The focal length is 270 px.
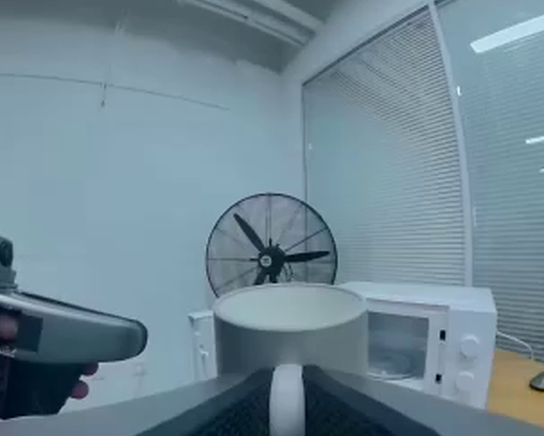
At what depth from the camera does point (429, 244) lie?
3.662 ft

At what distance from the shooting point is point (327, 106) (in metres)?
1.741

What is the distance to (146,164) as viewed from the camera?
1.619 meters

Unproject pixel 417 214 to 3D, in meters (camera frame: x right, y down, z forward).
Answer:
(0.686, -0.023, 1.182)

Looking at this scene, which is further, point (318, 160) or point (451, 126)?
point (318, 160)

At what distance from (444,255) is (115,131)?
1.920 m

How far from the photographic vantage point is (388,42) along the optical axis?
1.338 metres

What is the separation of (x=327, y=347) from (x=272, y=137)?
2079 mm

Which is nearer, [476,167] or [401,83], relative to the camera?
[476,167]

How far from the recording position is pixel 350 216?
5.013ft

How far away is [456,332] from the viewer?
0.443m

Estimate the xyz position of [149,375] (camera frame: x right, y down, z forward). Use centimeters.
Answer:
(-77.4, 97.0, 146.4)

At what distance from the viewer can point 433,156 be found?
1.124 m

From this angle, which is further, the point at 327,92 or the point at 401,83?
the point at 327,92

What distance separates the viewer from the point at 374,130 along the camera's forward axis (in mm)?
1420

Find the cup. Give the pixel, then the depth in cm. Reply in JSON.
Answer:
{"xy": [288, 329], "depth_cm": 11.0}

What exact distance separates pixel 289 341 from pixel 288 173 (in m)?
1.945

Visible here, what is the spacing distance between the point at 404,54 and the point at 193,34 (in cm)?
153.8
